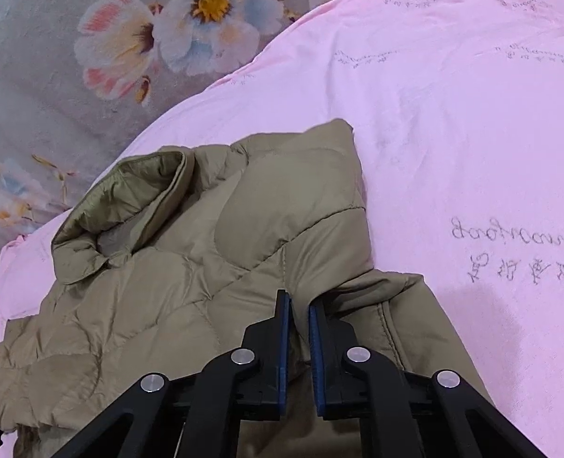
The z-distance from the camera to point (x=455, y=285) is 10.7 centimeters.
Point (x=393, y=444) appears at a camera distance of 4.5 centimeters.
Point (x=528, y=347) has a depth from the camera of 7.3 centimeters.
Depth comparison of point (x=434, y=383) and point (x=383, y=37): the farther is point (x=383, y=37).
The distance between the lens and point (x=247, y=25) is 40.4 centimeters.
